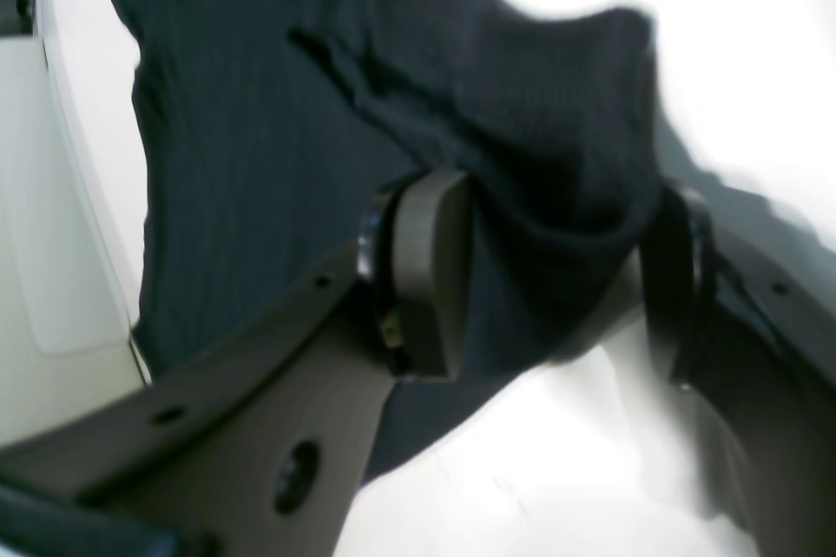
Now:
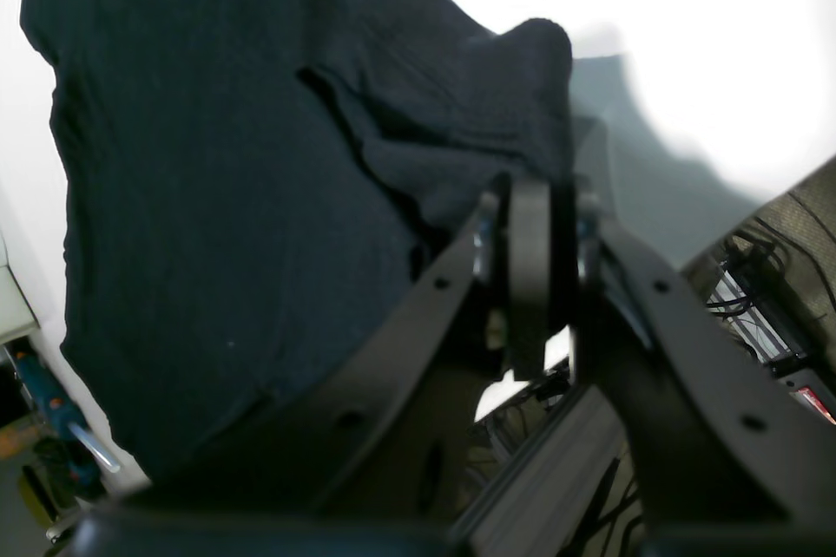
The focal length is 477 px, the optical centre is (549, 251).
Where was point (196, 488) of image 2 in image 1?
on the gripper
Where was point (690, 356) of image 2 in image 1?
on the gripper
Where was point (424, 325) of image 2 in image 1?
on the gripper
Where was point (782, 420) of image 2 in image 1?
on the gripper
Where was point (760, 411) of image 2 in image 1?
on the gripper
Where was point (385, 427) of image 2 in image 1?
on the gripper
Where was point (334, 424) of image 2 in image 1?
on the gripper
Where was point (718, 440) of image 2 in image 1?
on the gripper
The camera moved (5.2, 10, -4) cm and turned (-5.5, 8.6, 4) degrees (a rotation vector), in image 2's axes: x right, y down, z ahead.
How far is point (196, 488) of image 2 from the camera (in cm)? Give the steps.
In image 1: it moves with the camera, so can't triangulate
Depth by eye ≈ 4.6 cm
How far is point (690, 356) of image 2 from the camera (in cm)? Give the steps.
In image 1: it moves with the camera, so can't triangulate
Depth by eye ≈ 6.7 cm
